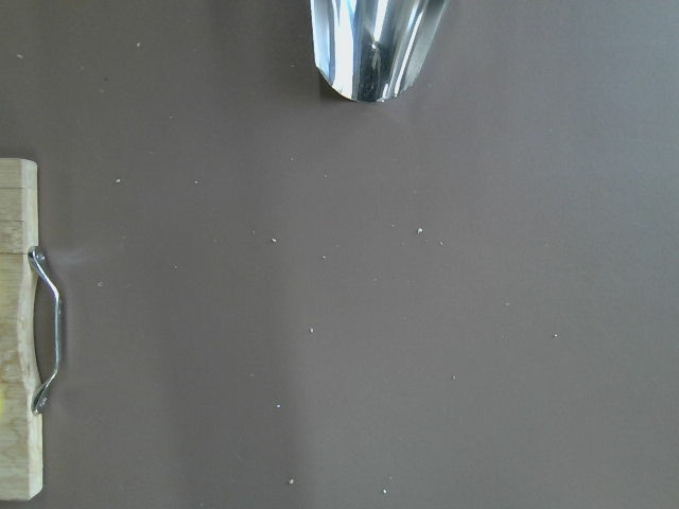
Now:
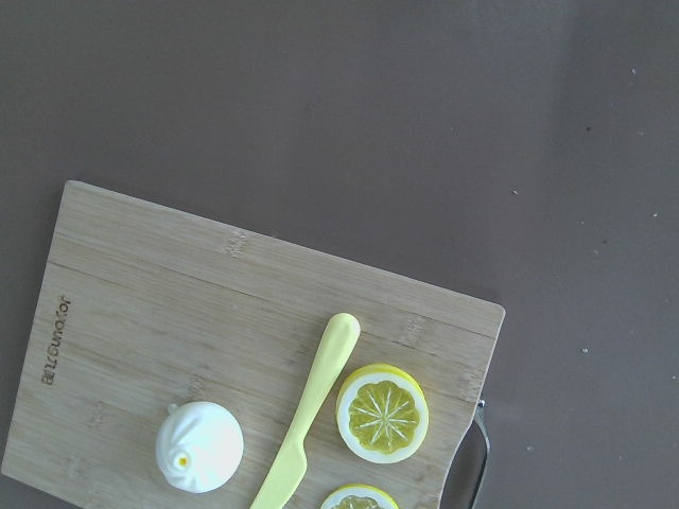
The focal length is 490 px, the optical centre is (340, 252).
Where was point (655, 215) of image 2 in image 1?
[138, 45]
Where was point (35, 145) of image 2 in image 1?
out of view
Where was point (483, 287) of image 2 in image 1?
[17, 150]
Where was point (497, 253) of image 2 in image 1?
[20, 115]
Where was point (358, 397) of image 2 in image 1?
out of view
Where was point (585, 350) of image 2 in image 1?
[118, 180]
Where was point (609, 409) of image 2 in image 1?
[153, 227]
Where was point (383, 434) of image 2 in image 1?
out of view
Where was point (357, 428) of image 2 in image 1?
out of view
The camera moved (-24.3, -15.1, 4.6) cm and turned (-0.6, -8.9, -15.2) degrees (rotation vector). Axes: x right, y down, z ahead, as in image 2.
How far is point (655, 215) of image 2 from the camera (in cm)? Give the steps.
Match in image 1: (138, 45)
Lens distortion: small
Without the rotation = (138, 45) rotated by (0.6, 8.9, 15.2) degrees = (279, 13)
Parallax in x = 279 - 655 = -376 px
Pixels from centre = 279 - 340 = -61 px
Depth = (focal length × move right - pixels from centre × move ahead) / parallax = (490 × (-24.3) - (-61) × 4.6) / (-376) = (-11907 - (-280.6)) / (-376) = -11626.4 / (-376) = 30.9 cm
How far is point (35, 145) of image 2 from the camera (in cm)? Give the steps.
Match in image 1: out of view, so can't triangulate
Depth ≈ 38.9 cm
